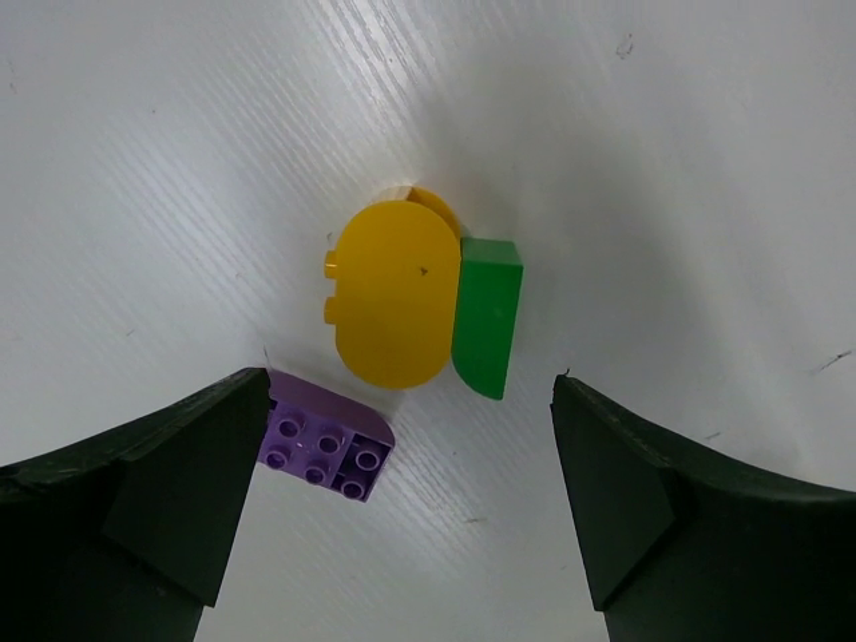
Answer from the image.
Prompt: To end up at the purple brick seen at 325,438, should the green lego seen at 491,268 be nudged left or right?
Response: left

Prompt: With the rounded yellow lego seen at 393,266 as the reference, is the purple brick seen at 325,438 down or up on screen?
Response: down

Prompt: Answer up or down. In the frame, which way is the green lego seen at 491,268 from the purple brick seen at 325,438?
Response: up

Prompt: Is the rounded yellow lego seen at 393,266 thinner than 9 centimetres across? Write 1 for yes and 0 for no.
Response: 1

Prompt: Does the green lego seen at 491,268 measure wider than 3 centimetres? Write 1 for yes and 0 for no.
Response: 0

